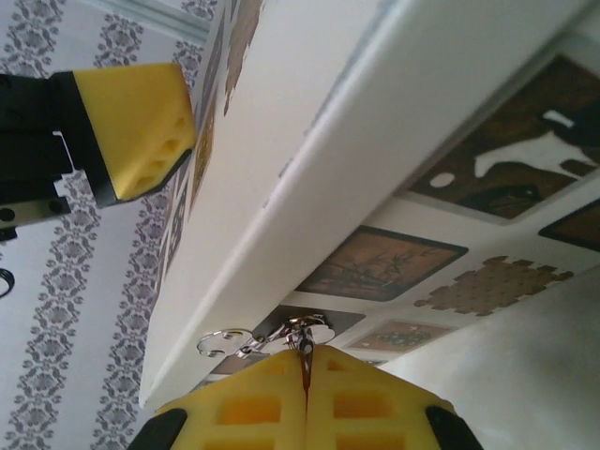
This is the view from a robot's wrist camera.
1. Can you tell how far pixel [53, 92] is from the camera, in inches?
6.5 inches.
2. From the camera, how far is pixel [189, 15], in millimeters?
736 millimeters.
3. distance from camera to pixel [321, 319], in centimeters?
9.8 centimeters.
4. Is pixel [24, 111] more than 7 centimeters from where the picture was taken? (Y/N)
Y.
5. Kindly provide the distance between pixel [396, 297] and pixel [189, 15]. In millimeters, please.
821 millimeters.
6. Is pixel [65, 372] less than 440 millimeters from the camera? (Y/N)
N.
